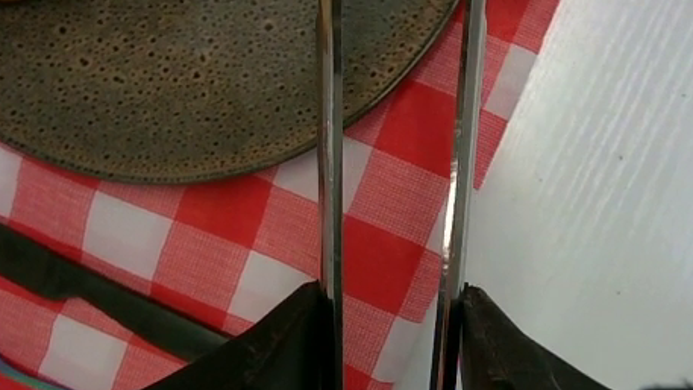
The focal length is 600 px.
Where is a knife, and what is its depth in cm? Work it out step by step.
Position in the image: (28, 263)
Edges: (60, 300), (78, 263)
Apparent size = √((78 − 60)² + (300 − 263)²) = 41 px
True size ≈ 1.8 cm
Depth = focal length × true size ÷ apparent size = 600 × 1.8 ÷ 41 = 26.3 cm
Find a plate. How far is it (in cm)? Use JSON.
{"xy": [163, 69], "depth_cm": 22.8}
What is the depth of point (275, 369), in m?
0.10
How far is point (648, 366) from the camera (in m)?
0.24
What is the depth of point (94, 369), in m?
0.25
